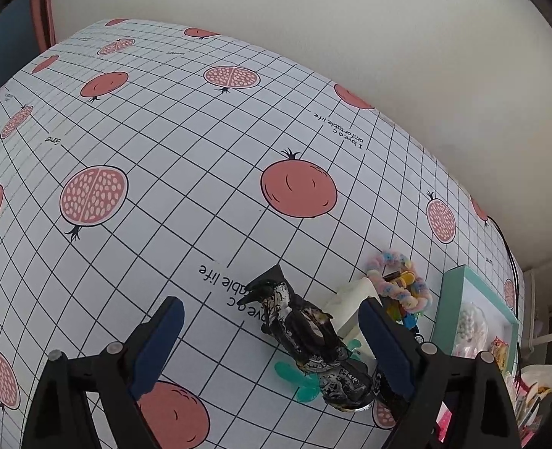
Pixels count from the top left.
Q1. camera to pixel (322,96) longer than camera to pixel (176,151)? Answer yes or no.
A1. yes

Q2. Which object lies further away from the lens, pixel (348,352) or pixel (351,290)? Use a full sentence.
A2. Of the pair pixel (348,352) and pixel (351,290), the one farther out is pixel (351,290).

Q3. Which is nearer in depth, pixel (218,88) or pixel (305,422)? Use a full sentence.
A3. Between pixel (218,88) and pixel (305,422), the one that comes first in depth is pixel (305,422).

Q4. From the viewpoint of this shot, is pixel (467,210) under 5 in away? Answer yes or no.
A4. no

Q5. dist pixel (218,88) to pixel (176,151) (inches)? Use a full sentence.
A5. Measured in 3D, the distance from pixel (218,88) to pixel (176,151) is 4.3 in.

Q6. Pixel (322,96) to pixel (467,210), how far (inches)? Use a full sentence.
A6. The 3D distance between pixel (322,96) and pixel (467,210) comes to 11.2 in.

